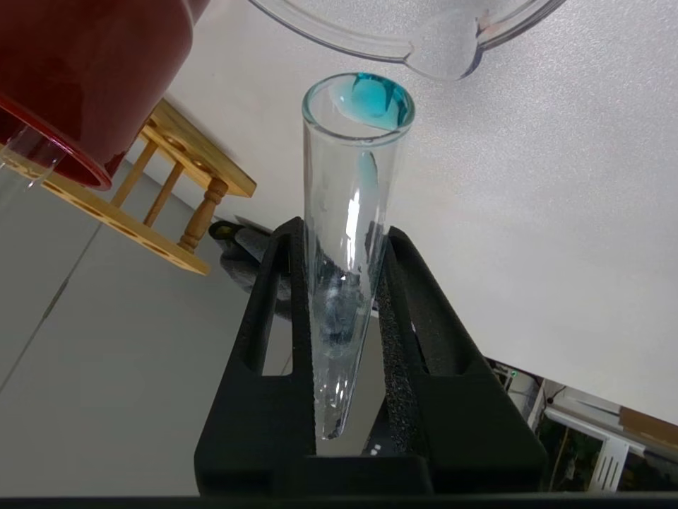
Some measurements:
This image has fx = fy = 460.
Q1. Let me know the depth of the surface at (325, 68). I need it in centimeters.
A1. 19.4 cm

Q2. Say which is more distant from the camera: the surface at (246, 109) or the surface at (503, 453).
A2. The surface at (246, 109)

Q3. distance camera the surface at (587, 336)
I need it in centimeters.
A3. 36.6 cm

Q4. distance camera the surface at (56, 469)
I need it in centimeters.
A4. 51.5 cm

Q5. Estimate, in the real 3D scene, the distance from the surface at (503, 453) to the surface at (56, 469). I need it in centimeters.
A5. 61.8 cm

Q6. What's the depth of the surface at (637, 403) in this frame in centimeters?
A6. 48.7 cm

Q7. how far the surface at (246, 109) from the surface at (587, 336)
I need it in centimeters.
A7. 30.5 cm

